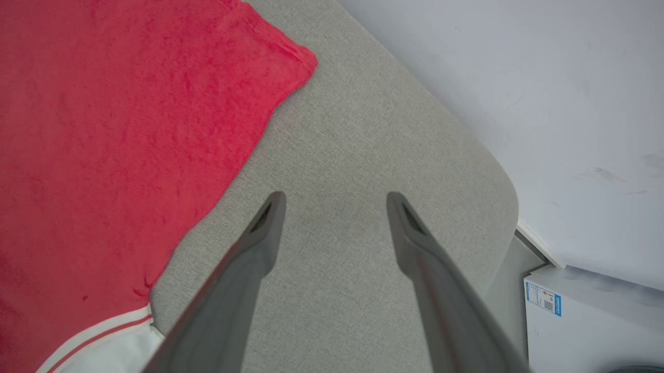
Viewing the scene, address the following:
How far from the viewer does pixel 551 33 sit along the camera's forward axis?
0.974 feet

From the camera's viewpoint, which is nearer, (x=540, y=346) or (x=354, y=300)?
(x=354, y=300)

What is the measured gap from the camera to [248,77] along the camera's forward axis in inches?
9.71

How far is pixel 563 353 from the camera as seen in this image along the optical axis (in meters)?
0.766

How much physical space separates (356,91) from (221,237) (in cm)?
20.9

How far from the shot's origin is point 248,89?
0.246 metres

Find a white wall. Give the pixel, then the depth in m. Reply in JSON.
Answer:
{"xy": [518, 78], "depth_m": 0.372}

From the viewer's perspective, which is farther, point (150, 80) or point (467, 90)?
point (467, 90)

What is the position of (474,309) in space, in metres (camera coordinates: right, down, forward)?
(0.035, 0.030, 0.060)

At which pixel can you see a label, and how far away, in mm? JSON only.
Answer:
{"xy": [543, 299], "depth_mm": 782}

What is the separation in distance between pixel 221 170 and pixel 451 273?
0.716ft

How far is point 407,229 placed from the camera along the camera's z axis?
8.6 cm

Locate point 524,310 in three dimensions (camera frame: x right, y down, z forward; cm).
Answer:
(69.2, 45.1, 87.5)

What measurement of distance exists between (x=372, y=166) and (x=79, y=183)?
0.273 m

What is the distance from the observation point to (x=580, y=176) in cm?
46.0

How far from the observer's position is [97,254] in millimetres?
212

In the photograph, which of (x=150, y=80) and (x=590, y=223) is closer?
(x=150, y=80)

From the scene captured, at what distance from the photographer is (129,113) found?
0.704ft

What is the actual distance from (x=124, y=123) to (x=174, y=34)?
0.092 m
